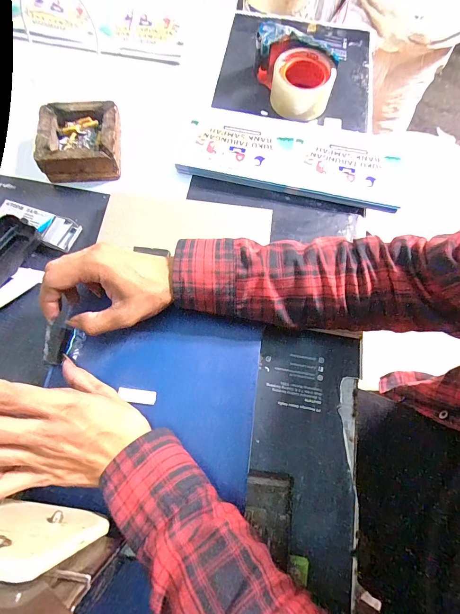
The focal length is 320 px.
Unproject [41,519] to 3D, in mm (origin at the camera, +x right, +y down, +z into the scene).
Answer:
(-131, 148, 220)

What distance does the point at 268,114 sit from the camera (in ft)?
1.555

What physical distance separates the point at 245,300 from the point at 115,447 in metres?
0.169

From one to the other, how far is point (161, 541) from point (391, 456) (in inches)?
12.49

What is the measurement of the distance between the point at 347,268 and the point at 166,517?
0.257 meters

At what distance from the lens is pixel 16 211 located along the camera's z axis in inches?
15.65

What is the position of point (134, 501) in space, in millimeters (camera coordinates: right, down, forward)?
(-70, 143, 233)

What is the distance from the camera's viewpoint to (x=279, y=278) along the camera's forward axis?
1.015 ft

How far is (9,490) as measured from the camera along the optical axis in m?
0.224

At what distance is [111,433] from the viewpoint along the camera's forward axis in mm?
251

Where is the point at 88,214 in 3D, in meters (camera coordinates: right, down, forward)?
(-0.188, -0.123, 0.420)

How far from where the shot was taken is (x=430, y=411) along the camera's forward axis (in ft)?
1.303

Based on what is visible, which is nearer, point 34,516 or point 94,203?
point 34,516

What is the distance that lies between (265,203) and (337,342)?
0.205 metres

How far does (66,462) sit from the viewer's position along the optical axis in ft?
0.783

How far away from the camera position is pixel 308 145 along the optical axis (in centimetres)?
44.1

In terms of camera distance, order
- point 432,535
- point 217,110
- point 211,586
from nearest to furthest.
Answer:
point 211,586, point 432,535, point 217,110

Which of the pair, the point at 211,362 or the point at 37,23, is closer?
the point at 211,362

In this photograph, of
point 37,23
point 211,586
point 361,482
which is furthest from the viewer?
point 37,23

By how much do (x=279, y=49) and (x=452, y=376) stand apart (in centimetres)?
49.1

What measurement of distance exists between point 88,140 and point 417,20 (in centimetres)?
118.7

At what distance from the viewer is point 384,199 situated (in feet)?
4.879

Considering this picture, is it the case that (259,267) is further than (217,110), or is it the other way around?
(217,110)
